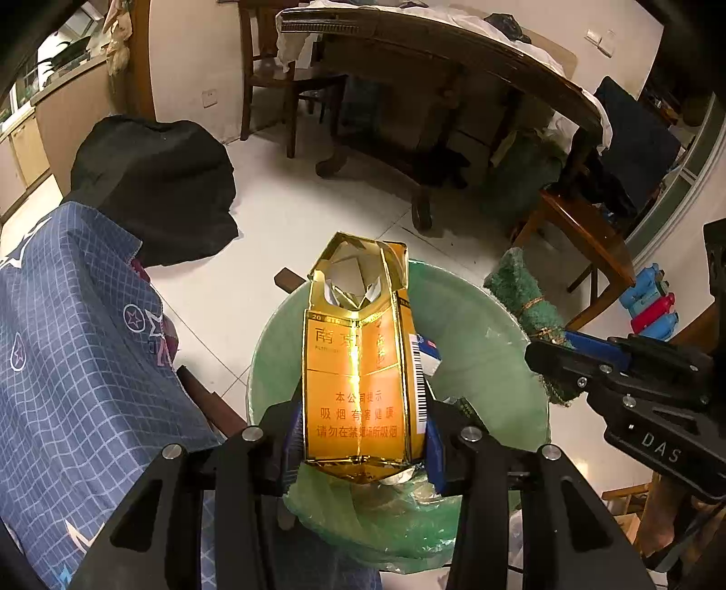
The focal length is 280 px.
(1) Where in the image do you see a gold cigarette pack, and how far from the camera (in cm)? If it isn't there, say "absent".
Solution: (358, 368), 10.3cm
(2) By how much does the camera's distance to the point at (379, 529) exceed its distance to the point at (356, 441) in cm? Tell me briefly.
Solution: 5.2cm.
